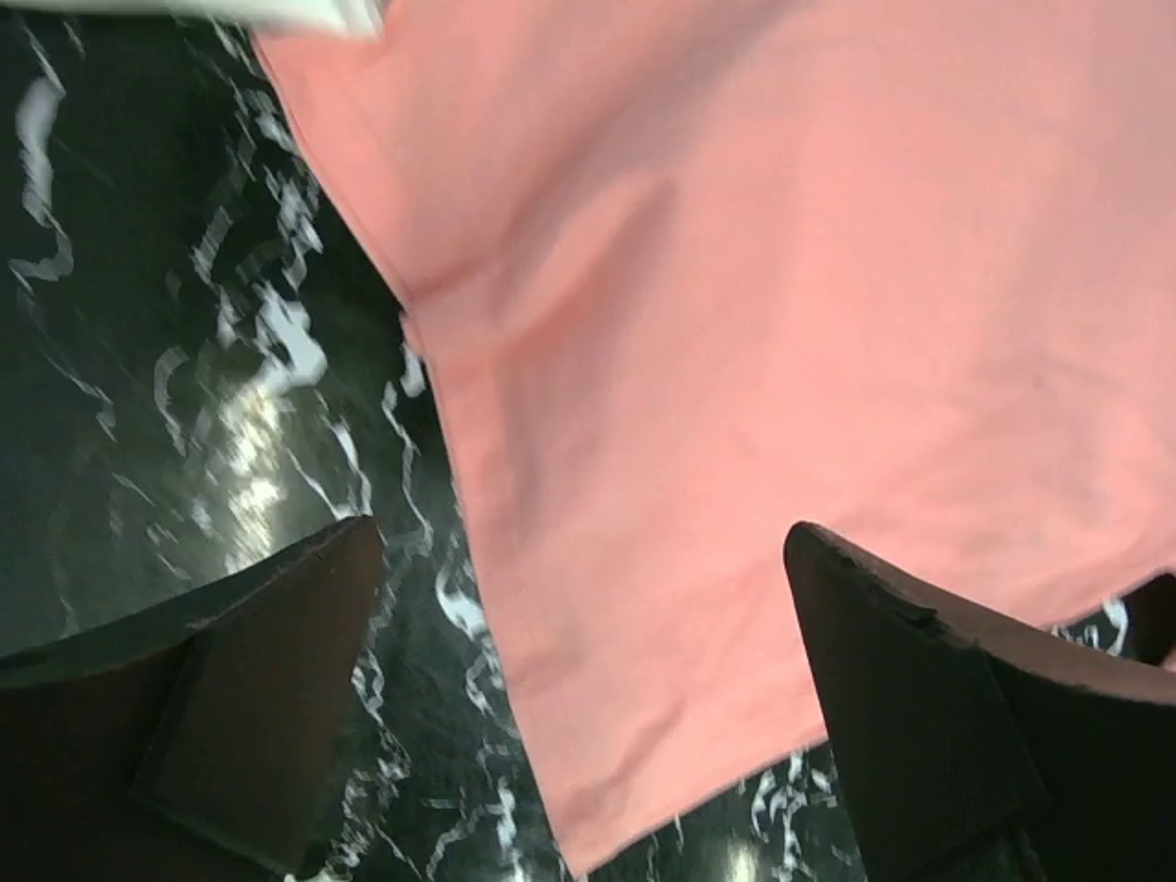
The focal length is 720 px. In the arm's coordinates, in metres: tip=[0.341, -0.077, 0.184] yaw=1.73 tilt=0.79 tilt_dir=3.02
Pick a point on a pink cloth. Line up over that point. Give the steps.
Pink cloth: pixel (745, 267)
Spot straight below the gripper: (478, 444)
Error right in the picture ~ 0.125 m
Error up in the picture ~ 0.082 m
Picture right, in the arm's axes = (cos(yaw), sin(yaw)) = (cos(1.73), sin(1.73)) = (-0.159, 0.987)
Picture up, in the arm's axes = (-sin(yaw), cos(yaw)) = (-0.987, -0.159)
Move = error right * picture right + error up * picture up = 0.125 * (-0.159, 0.987) + 0.082 * (-0.987, -0.159) = (-0.101, 0.110) m
New position = tip + move = (0.341, -0.077) + (-0.101, 0.110) = (0.240, 0.033) m
Length of the move = sqrt((-0.101)**2 + 0.110**2) = 0.149 m
Lined up already (within 0.02 m)? 0.149 >= 0.02, so no
